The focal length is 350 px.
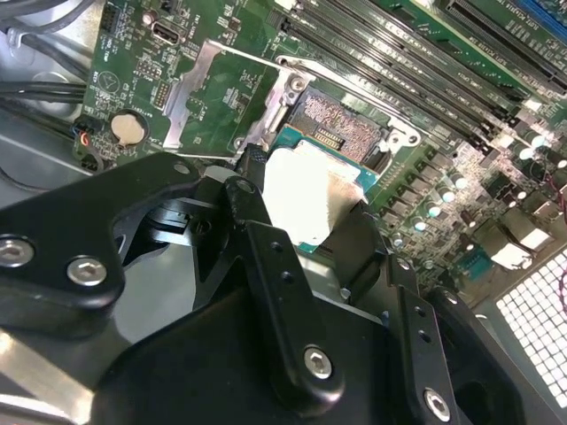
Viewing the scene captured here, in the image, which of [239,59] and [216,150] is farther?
[216,150]

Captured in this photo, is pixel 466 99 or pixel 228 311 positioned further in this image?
pixel 466 99

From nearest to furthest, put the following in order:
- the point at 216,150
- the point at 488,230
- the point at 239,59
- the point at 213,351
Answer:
the point at 213,351 → the point at 239,59 → the point at 216,150 → the point at 488,230

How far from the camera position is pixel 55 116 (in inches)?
9.20

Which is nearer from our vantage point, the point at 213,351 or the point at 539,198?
the point at 213,351

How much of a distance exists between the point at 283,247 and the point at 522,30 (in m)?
0.194

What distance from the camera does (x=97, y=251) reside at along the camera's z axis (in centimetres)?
6.5

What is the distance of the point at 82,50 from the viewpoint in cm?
20.9

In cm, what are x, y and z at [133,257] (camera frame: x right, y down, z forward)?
(-3.9, 1.2, 9.3)

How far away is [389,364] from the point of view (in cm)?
7.8

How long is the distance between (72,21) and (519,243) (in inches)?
12.27

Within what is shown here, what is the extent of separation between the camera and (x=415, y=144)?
222 mm

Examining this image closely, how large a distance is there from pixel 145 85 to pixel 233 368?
0.190 m

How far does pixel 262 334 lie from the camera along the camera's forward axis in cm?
6.8

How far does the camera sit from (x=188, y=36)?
0.626ft

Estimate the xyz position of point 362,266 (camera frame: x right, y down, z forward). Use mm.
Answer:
(29, 20, 125)

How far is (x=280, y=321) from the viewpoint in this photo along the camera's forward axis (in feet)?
0.216

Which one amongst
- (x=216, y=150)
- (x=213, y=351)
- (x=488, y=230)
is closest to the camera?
(x=213, y=351)

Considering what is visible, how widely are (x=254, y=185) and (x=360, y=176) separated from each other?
48 mm

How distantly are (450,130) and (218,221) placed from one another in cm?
17.4

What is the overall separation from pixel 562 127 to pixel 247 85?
196mm

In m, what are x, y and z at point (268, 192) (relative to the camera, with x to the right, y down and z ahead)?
(-0.005, -0.007, 0.143)

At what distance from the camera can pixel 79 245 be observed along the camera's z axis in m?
0.064
